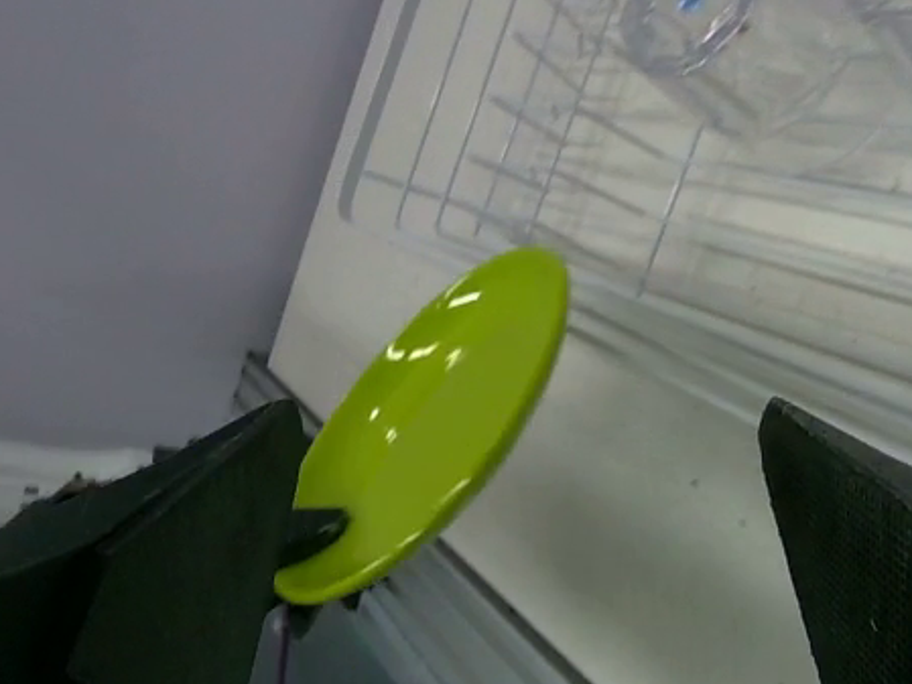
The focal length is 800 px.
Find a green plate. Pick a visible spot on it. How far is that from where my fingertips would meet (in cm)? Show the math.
Where the fingertips would meet: at (526, 376), depth ≈ 14.9 cm
Green plate: at (429, 421), depth ≈ 30.5 cm
Ahead = object depth − fingertip depth = 30.5 − 14.9 = 15.6 cm
Right of the fingertips ≈ -3.9 cm
Down from the fingertips ≈ 3.6 cm
Straight-line distance = √(ahead² + right² + down²) = √(15.6² + (-3.9)² + 3.6²) = 16.5 cm
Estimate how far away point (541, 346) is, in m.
0.254
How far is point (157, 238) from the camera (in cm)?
81.2
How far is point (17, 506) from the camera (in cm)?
53.3
